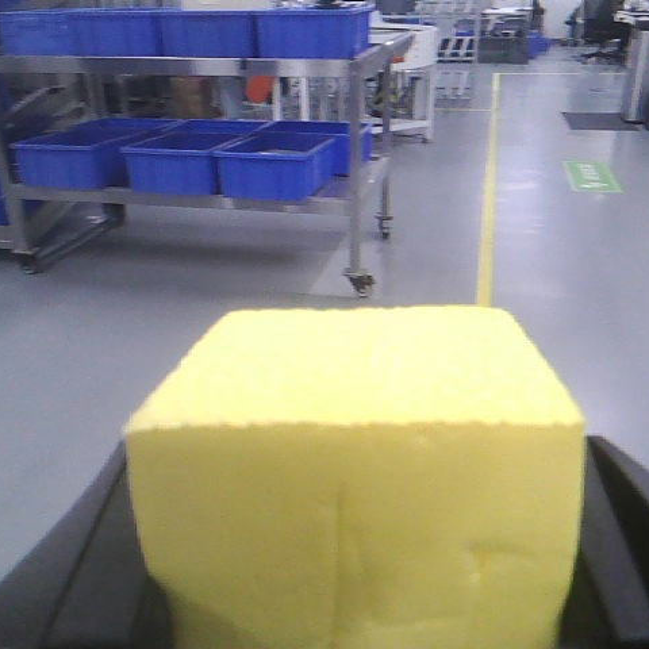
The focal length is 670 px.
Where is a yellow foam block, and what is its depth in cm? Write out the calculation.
Position in the image: (360, 446)
Opposite edges: (129, 476), (583, 476)
Size in pixels = 583 - 129 = 454 px
Actual size: about 5.4 cm
Depth = focal length * actual size / size in pixels = 670 * 5.4 / 454 = 8.0 cm
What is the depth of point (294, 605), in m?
0.083
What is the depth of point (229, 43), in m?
2.287
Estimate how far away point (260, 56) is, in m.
2.328
